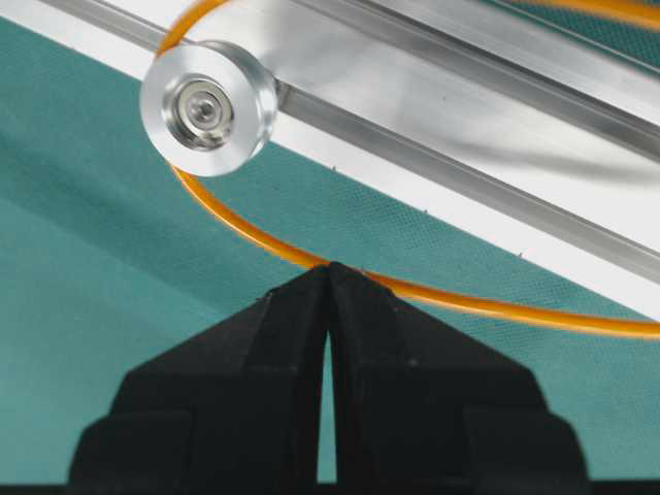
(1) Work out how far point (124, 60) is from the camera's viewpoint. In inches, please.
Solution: 8.1
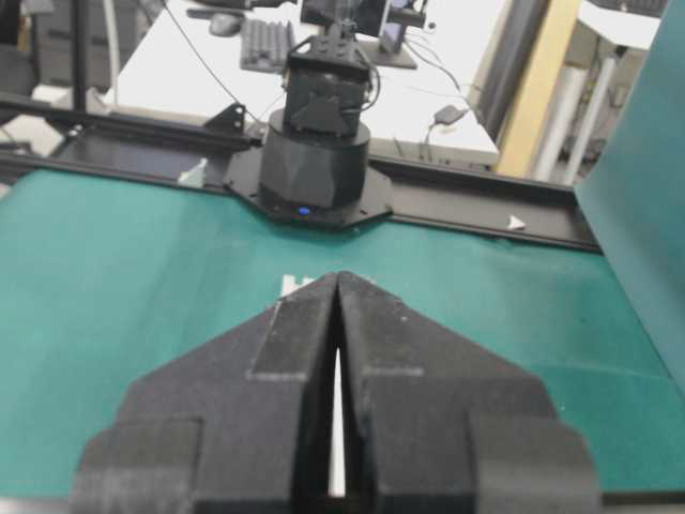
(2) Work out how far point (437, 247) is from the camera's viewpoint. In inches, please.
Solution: 27.4
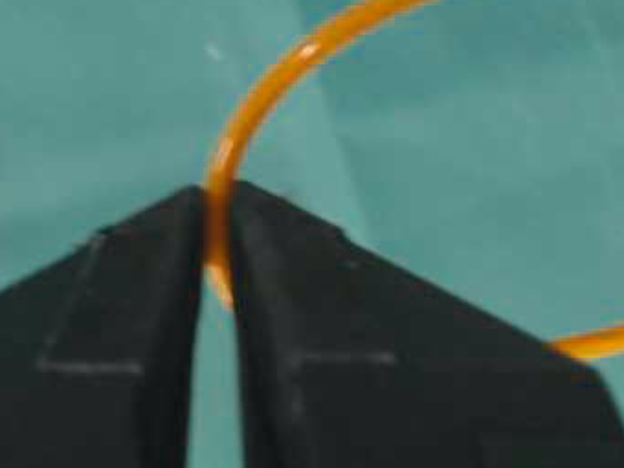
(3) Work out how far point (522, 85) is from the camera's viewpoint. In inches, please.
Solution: 11.5
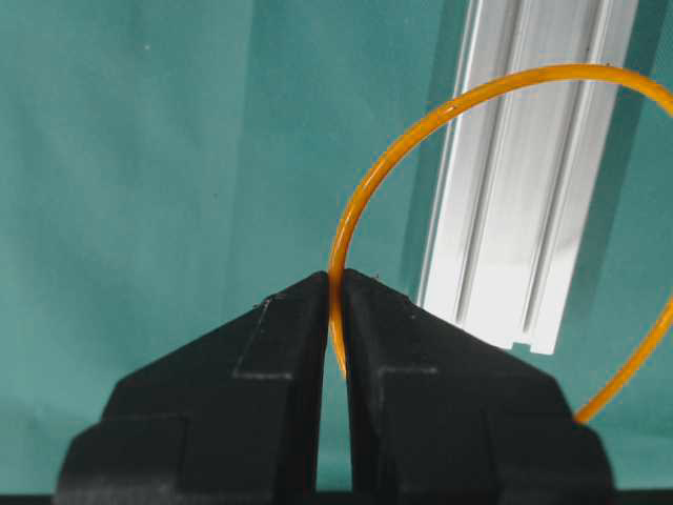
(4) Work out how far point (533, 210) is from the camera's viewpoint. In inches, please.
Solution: 11.3
